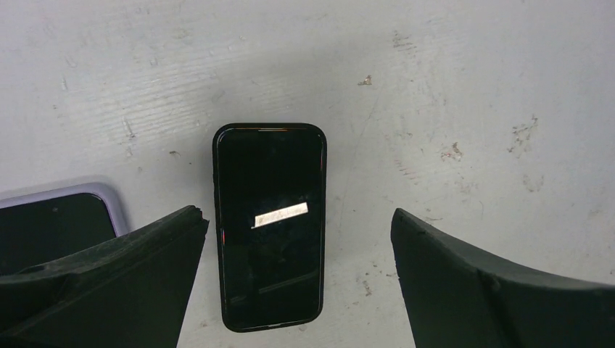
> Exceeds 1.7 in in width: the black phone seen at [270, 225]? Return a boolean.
True
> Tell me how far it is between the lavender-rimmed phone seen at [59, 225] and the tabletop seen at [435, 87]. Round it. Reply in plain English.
I get 11 in.
